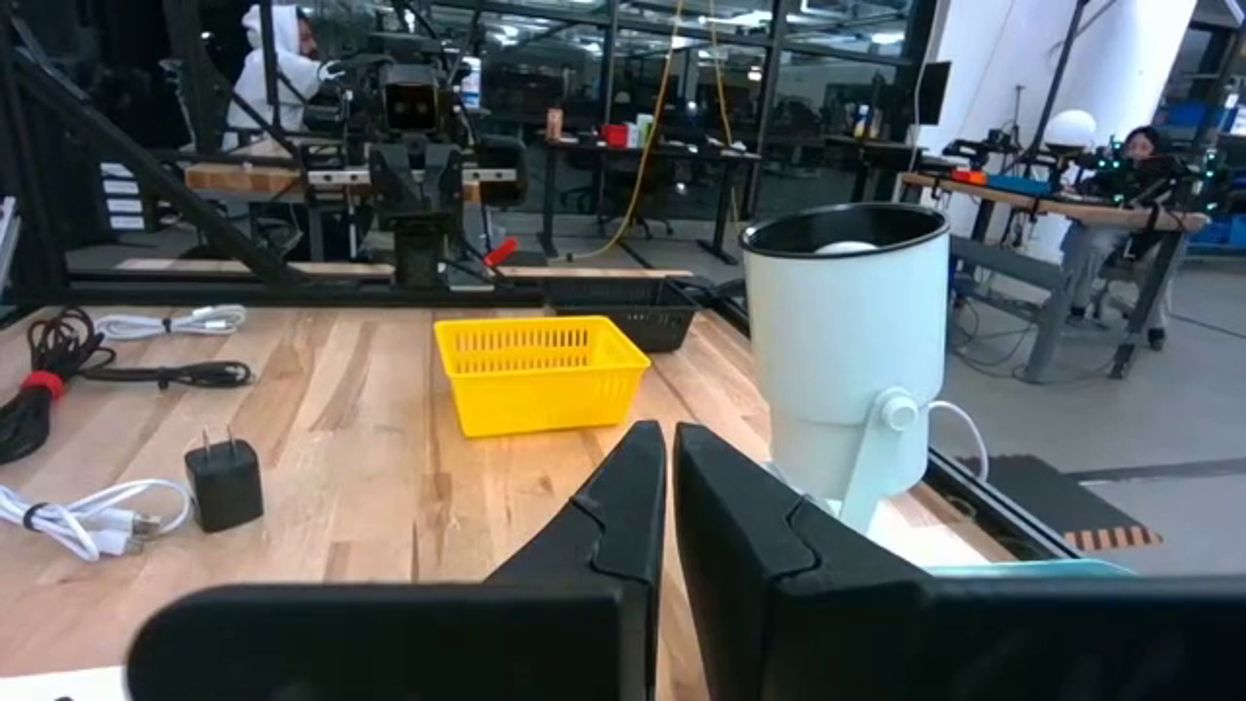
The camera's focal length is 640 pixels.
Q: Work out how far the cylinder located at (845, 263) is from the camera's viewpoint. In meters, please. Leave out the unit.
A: 0.299
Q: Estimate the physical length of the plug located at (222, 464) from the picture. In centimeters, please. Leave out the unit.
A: 4.8
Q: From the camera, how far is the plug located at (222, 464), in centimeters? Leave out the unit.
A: 34.4
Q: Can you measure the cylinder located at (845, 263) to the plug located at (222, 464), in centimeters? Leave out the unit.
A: 34.3
